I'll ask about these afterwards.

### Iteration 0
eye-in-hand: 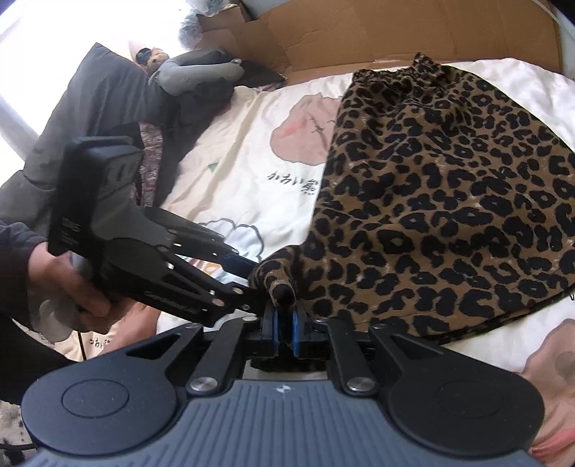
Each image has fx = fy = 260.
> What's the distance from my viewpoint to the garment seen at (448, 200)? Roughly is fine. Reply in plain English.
In this image, the depth of the garment seen at (448, 200) is roughly 20 centimetres.
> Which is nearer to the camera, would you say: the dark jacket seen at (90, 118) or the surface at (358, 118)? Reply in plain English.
Of the two, the dark jacket seen at (90, 118) and the surface at (358, 118), the one nearest the camera is the surface at (358, 118).
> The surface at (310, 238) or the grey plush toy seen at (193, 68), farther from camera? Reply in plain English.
Comparing the grey plush toy seen at (193, 68) and the surface at (310, 238), the more distant object is the grey plush toy seen at (193, 68).
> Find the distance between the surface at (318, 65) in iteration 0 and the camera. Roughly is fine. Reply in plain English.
The estimated depth of the surface at (318, 65) in iteration 0 from the camera is 64 centimetres.

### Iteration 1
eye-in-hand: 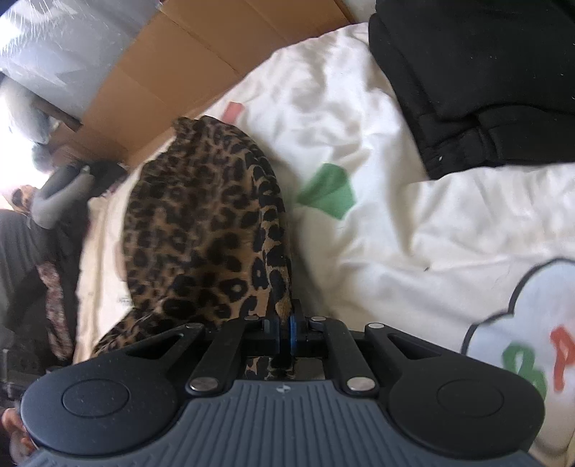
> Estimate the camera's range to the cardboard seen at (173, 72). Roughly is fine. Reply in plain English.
The image puts the cardboard seen at (173, 72) at a depth of 43 centimetres.
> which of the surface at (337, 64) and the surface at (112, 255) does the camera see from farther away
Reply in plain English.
Between the surface at (337, 64) and the surface at (112, 255), the one lying at greater depth is the surface at (112, 255).
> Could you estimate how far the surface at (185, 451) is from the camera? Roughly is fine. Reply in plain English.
The image puts the surface at (185, 451) at a depth of 4 centimetres.

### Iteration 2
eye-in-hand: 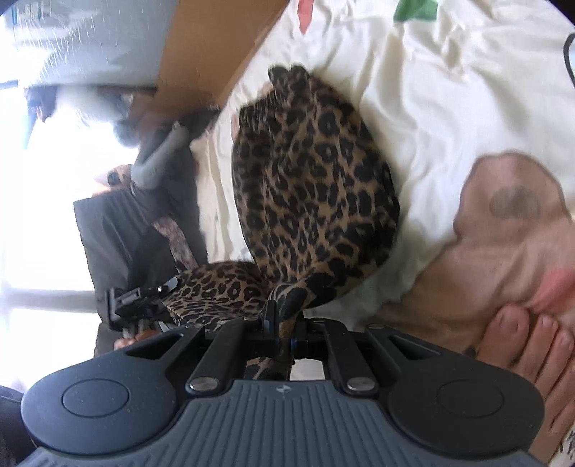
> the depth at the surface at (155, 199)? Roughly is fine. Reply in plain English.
Along the camera's viewing axis, the surface at (155, 199) is 87 centimetres out.
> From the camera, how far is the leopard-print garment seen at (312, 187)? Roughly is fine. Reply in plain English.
The leopard-print garment seen at (312, 187) is at a depth of 25 centimetres.
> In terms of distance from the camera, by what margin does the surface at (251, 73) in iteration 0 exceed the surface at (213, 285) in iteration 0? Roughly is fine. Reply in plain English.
Along the optical axis, the surface at (251, 73) in iteration 0 lies beyond the surface at (213, 285) in iteration 0 by 52 centimetres.
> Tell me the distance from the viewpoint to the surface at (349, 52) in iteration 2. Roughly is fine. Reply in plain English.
The distance from the camera to the surface at (349, 52) in iteration 2 is 23 centimetres.
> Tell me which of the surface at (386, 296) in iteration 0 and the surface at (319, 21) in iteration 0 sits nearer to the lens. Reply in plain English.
When the surface at (386, 296) in iteration 0 and the surface at (319, 21) in iteration 0 are compared by distance to the camera, the closer is the surface at (386, 296) in iteration 0.
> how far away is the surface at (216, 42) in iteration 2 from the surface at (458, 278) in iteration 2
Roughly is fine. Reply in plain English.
As the crow flies, the surface at (458, 278) in iteration 2 to the surface at (216, 42) in iteration 2 is 72 centimetres.
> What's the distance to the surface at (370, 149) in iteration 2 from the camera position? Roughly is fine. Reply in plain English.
The camera depth at the surface at (370, 149) in iteration 2 is 20 centimetres.
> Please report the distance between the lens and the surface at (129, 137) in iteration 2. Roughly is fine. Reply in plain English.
The surface at (129, 137) in iteration 2 is at a depth of 85 centimetres.
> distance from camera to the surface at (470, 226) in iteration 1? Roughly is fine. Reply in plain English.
Along the camera's viewing axis, the surface at (470, 226) in iteration 1 is 14 centimetres out.
